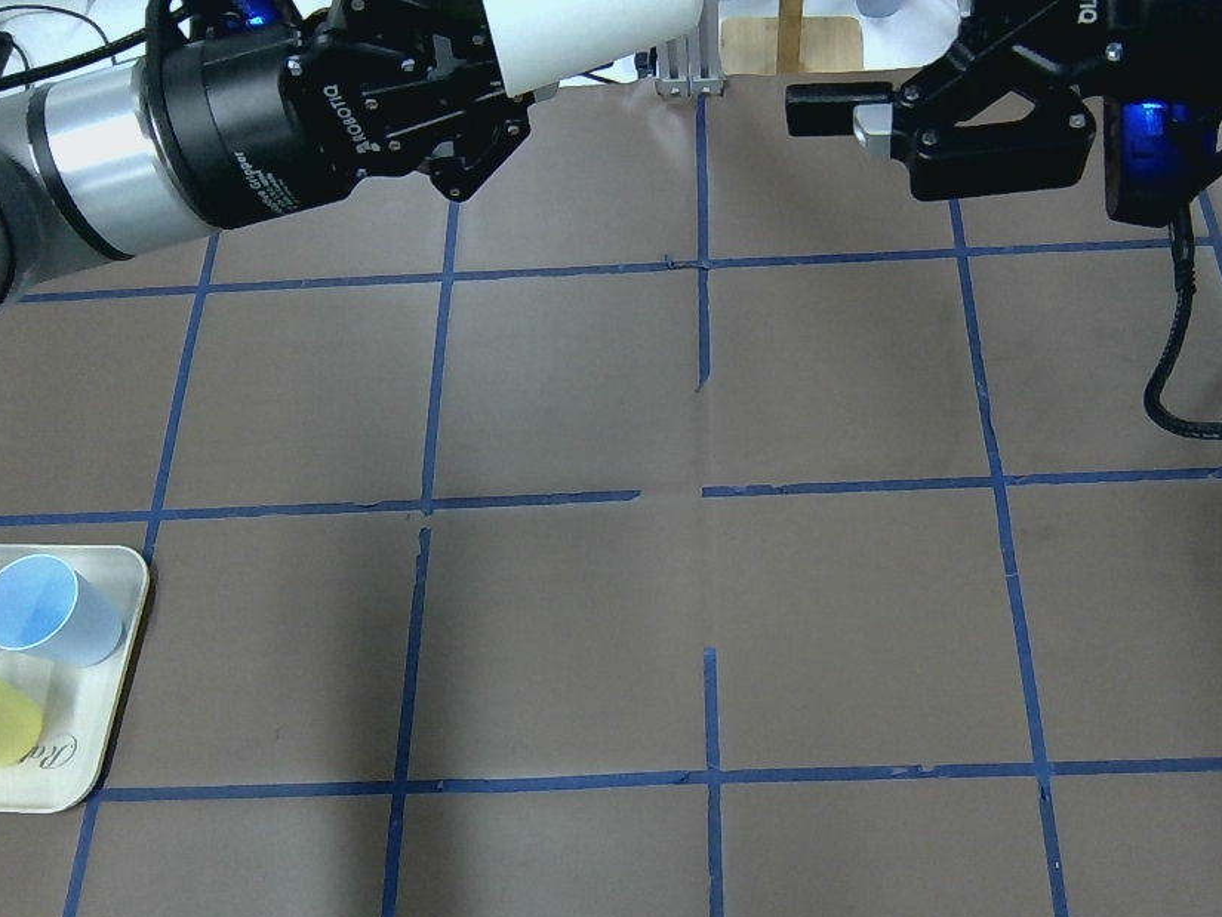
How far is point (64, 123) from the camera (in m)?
0.412
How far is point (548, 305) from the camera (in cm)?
97.1
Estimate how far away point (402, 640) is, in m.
0.841
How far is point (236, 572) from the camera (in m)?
0.874
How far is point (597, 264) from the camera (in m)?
0.988
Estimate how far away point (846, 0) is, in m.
1.206
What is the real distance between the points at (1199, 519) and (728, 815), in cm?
45.3
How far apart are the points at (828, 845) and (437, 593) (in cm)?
37.1
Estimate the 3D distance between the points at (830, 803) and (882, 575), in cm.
18.7
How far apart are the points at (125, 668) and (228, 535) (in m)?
0.134
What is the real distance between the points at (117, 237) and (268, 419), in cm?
51.8
